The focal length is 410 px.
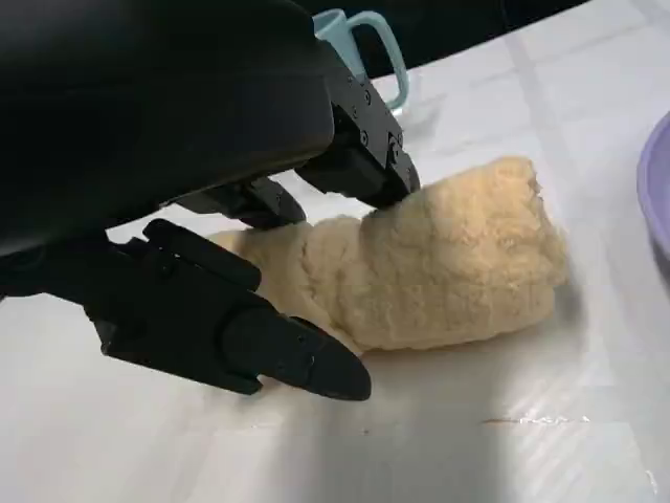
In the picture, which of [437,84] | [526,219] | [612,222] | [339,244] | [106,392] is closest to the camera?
[526,219]

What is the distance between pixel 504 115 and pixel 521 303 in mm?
199

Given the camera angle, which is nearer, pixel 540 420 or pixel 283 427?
pixel 540 420

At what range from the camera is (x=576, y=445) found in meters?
0.128

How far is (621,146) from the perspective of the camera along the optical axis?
0.706 ft

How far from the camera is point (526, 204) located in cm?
13.5

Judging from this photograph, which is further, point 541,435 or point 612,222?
point 612,222

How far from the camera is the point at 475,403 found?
6.03 inches

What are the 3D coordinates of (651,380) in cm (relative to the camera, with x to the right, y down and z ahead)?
(10.1, 4.1, 13.2)

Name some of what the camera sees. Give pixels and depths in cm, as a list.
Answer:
- towel [440, 263]: 14.1 cm

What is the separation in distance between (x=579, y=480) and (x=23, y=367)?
1.411 feet

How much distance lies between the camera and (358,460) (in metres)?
0.158

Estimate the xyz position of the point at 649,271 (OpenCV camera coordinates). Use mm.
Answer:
(120, 7, 159)

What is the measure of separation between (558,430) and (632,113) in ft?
0.627

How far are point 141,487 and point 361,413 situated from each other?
11.9 cm

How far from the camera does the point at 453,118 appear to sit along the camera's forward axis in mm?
324

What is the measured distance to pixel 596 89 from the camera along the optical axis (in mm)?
263

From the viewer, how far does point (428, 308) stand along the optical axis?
14.8cm
